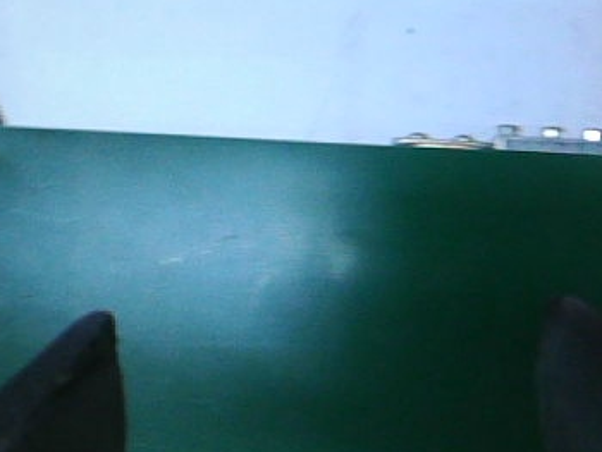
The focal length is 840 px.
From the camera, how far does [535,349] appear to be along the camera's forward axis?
0.277 m

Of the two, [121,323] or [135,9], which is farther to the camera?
[135,9]

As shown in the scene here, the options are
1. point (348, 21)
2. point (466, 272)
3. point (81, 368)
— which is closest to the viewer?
point (81, 368)

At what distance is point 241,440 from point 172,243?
68 mm

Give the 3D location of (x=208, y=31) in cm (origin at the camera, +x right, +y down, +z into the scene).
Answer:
(-3.9, -8.2, 35.5)

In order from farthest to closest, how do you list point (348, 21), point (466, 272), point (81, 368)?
point (348, 21), point (466, 272), point (81, 368)

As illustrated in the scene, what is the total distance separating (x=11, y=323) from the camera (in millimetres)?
291

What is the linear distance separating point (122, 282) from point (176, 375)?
0.035 meters

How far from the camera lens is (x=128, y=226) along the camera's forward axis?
0.945 feet

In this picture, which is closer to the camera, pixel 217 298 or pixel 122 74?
pixel 217 298

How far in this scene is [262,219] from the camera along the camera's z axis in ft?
0.932

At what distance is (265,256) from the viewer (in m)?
0.284

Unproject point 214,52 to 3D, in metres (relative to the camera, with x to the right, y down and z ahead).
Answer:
(-0.037, -0.073, 0.354)

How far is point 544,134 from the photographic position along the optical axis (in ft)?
1.110

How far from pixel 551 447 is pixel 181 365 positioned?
18.9 cm

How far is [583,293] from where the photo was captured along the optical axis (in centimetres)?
27.5

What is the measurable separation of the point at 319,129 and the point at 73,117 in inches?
4.10

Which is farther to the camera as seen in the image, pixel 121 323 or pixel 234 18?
pixel 234 18

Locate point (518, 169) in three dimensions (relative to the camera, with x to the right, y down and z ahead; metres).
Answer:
(0.071, -0.019, 0.276)

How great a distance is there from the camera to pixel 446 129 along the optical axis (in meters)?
0.346

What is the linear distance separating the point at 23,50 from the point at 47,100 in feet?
0.080

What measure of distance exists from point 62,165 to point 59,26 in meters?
0.098

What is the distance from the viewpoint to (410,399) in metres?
0.281
